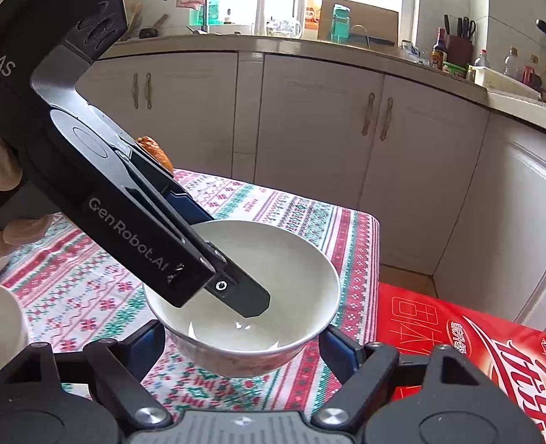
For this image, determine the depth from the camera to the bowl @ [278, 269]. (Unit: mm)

189

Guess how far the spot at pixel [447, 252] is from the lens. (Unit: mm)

1040

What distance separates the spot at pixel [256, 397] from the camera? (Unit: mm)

197

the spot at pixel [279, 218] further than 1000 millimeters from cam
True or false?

false

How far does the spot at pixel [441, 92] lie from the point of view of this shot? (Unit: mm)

820

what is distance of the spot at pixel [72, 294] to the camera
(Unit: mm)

253

